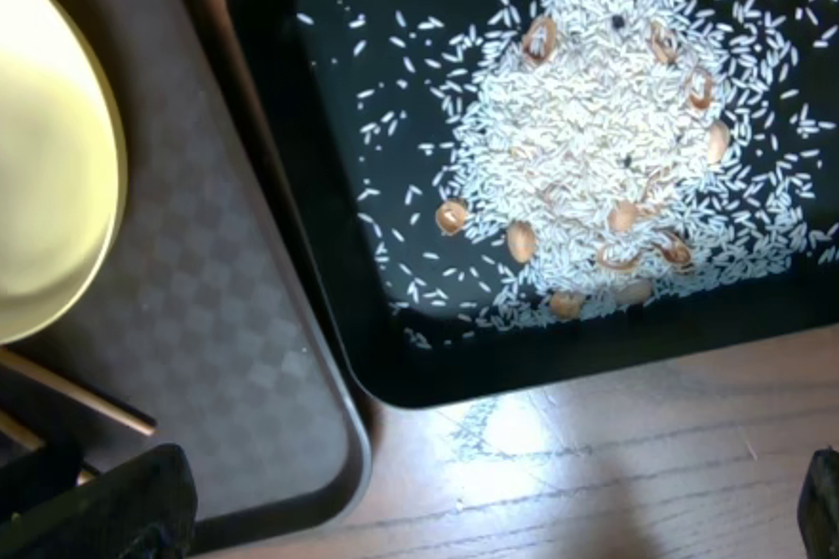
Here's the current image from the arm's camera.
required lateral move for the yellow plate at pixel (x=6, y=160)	left
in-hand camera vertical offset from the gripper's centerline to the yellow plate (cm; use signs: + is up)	0.6
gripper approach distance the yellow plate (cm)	19.7
